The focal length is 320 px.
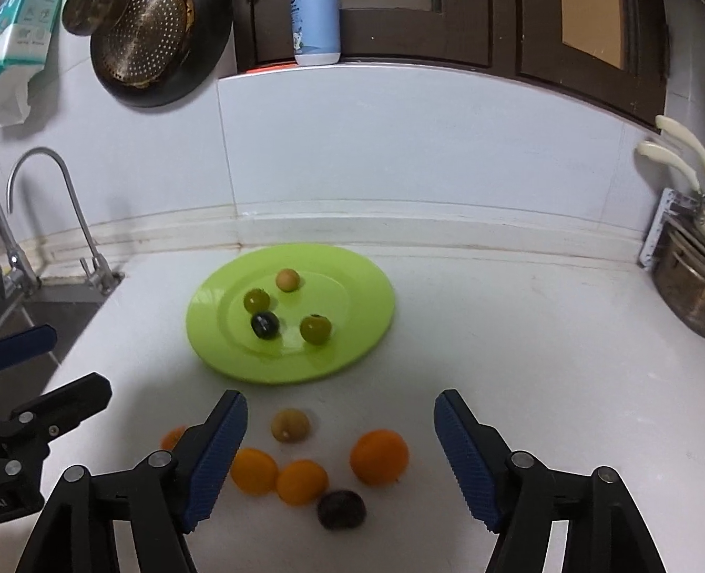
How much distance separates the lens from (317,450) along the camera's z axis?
22.0 cm

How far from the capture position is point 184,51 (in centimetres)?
26.9

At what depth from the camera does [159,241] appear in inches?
18.04

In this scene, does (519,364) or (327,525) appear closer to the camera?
(327,525)

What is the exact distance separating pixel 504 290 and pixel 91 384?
1.353ft

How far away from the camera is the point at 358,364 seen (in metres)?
0.29

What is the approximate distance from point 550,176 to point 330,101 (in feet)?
1.06

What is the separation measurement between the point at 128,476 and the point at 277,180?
0.41 metres

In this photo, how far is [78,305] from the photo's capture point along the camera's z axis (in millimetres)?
383

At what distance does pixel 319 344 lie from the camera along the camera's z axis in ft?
0.97

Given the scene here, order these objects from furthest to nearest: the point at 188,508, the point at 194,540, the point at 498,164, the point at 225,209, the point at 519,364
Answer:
the point at 225,209 → the point at 498,164 → the point at 519,364 → the point at 194,540 → the point at 188,508

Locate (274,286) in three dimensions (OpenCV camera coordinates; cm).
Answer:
(-9.1, 0.0, 37.4)

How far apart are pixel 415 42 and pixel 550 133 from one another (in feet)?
0.73

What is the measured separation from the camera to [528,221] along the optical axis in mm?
432

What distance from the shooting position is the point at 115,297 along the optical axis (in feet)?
1.23

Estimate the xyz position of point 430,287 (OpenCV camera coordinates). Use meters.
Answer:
(0.094, 0.000, 0.382)

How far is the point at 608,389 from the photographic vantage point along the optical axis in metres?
0.25

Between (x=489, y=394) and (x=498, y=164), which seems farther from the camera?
(x=498, y=164)

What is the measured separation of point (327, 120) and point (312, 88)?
4.6cm

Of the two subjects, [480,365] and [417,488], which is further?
[480,365]

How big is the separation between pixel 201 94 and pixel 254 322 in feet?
1.02

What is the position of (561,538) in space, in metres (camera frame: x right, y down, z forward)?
(0.156, 0.178, 0.143)

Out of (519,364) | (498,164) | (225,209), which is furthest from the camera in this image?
(225,209)
